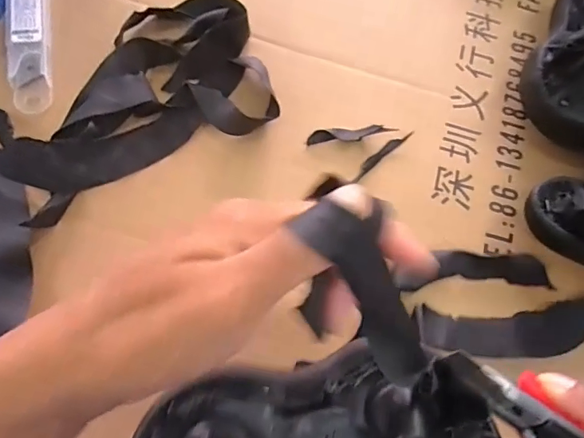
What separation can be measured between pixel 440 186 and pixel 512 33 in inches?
6.32

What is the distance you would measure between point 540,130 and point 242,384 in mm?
269

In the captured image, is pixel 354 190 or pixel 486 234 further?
pixel 486 234

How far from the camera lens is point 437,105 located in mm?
333

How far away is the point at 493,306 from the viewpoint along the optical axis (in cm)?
28.1

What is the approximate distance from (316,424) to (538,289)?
173 mm

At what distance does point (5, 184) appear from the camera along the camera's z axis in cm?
29.1

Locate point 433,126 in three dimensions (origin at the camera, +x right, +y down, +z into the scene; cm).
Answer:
(10.3, -6.8, 32.6)

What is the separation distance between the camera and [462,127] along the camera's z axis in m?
0.327

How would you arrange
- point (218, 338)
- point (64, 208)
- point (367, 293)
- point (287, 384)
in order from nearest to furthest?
point (218, 338), point (367, 293), point (287, 384), point (64, 208)

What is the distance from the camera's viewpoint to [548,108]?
300 millimetres

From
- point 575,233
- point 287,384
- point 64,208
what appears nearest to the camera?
point 287,384

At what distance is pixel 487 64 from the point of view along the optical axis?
349mm

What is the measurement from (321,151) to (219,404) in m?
0.175

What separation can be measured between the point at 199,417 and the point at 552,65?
0.983 ft

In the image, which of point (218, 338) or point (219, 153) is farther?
point (219, 153)

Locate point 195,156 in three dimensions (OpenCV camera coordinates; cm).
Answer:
(-6.2, -4.0, 30.6)

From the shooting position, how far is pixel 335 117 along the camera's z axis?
32.4 centimetres

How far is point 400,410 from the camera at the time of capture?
204 millimetres

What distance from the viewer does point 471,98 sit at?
0.337m

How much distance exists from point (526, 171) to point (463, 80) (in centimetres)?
8.5

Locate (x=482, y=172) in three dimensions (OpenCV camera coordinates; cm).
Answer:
(13.5, -3.3, 31.5)

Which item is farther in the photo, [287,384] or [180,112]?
[180,112]
